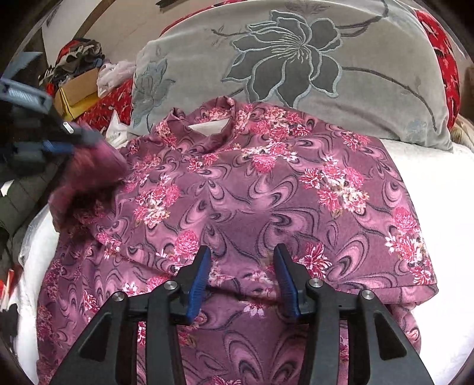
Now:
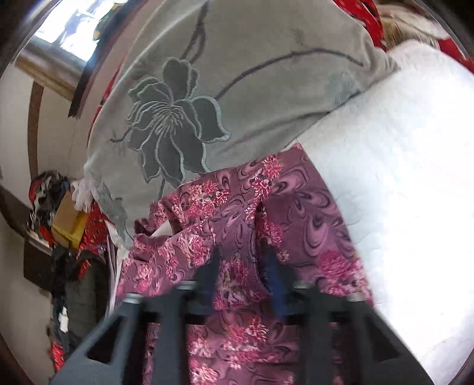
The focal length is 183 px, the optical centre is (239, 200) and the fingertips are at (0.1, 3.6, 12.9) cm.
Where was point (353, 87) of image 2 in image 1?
[423, 138]
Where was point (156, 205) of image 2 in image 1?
[220, 101]
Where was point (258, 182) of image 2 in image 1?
[349, 137]
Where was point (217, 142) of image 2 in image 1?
[322, 93]
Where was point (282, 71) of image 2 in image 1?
[394, 90]
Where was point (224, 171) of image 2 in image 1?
[312, 116]
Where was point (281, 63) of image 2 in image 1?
[397, 86]
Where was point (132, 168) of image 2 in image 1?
[218, 61]
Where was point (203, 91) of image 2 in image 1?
[336, 57]
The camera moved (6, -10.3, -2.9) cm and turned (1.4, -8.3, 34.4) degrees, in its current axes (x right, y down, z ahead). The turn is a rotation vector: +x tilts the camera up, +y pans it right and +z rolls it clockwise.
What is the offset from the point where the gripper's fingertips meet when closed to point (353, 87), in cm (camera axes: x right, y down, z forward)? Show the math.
Match in image 1: (423, 138)
Lens distortion: too large to triangulate
Depth by eye ≈ 14.8 cm
Right of the camera ≈ 13.1 cm
Down from the camera ≈ -12.9 cm
Offset = (right, down, depth) - fingertips = (13.1, -12.9, 14.8) - (0.1, 3.6, 12.9) = (13.0, -16.5, 1.9) cm
Between the fingers? no
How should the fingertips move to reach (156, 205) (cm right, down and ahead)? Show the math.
Match in image 1: (220, 101)
Lens distortion: too large to triangulate
Depth by eye ≈ 26.7 cm
Right of the camera ≈ -13.0 cm
Down from the camera ≈ 0.8 cm
Offset = (right, down, depth) - fingertips = (-13.0, 0.8, 26.7) - (0.1, 3.6, 12.9) = (-13.1, -2.8, 13.8) cm
Between the fingers? no
